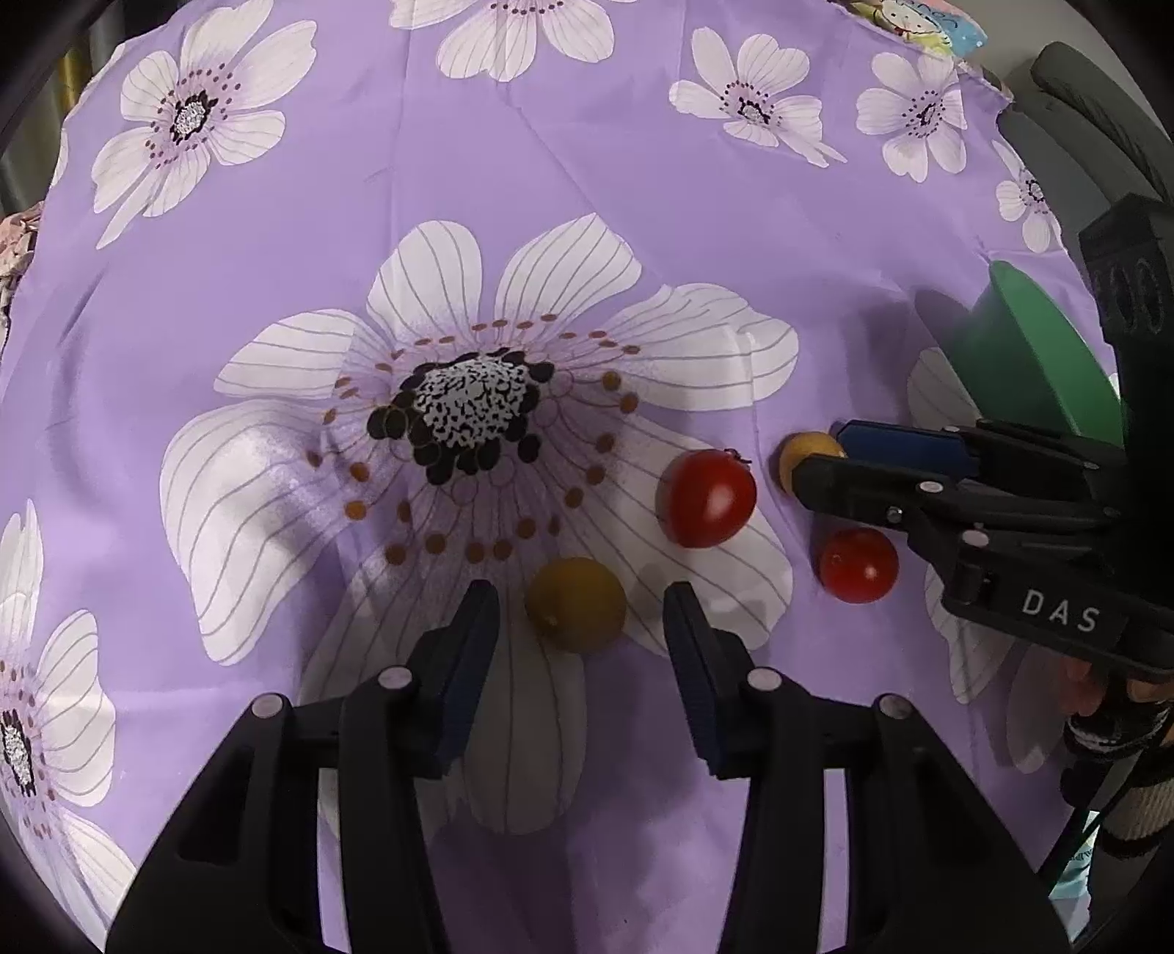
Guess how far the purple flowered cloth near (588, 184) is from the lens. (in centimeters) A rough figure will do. It's about 22 centimetres away.
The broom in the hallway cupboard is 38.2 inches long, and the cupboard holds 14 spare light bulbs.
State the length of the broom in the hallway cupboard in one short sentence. The broom is 38.2 inches long.
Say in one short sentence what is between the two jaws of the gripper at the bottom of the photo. A round yellow fruit is between the two jaws.
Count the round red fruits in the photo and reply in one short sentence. There are two round red fruits.
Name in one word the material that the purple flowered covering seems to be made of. Fabric
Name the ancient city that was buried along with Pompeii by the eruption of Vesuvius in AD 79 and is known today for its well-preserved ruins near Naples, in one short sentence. The city was Herculaneum.
